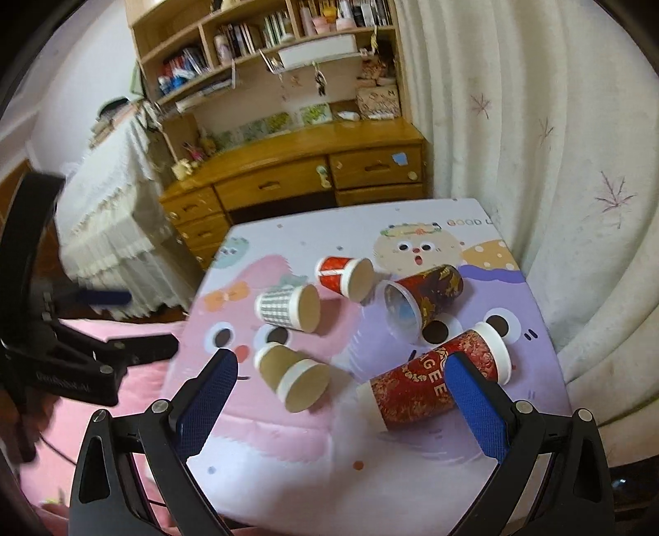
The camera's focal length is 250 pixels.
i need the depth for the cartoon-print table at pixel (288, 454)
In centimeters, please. around 28.5 centimeters
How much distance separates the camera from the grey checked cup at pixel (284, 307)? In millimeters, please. around 381 millimeters
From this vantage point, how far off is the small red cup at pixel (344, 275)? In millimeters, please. around 400 millimeters
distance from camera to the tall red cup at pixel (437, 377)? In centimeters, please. around 25.2 centimeters
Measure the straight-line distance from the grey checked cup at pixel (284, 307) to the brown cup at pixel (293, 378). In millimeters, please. around 123 millimeters
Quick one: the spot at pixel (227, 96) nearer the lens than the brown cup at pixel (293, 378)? no
